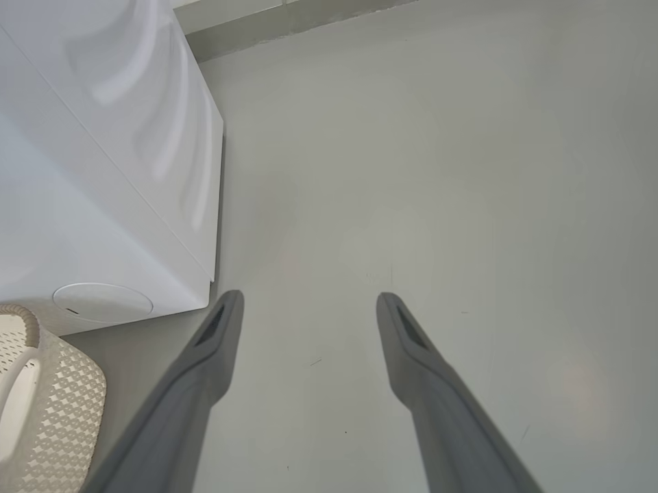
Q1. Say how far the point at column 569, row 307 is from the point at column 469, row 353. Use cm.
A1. 10.8 cm.

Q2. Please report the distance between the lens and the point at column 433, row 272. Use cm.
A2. 38.8 cm.

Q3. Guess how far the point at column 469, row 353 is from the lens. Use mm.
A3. 331 mm.

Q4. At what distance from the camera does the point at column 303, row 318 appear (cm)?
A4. 38.9 cm.

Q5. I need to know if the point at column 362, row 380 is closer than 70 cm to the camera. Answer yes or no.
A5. Yes.

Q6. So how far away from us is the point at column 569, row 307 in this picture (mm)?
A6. 337 mm.

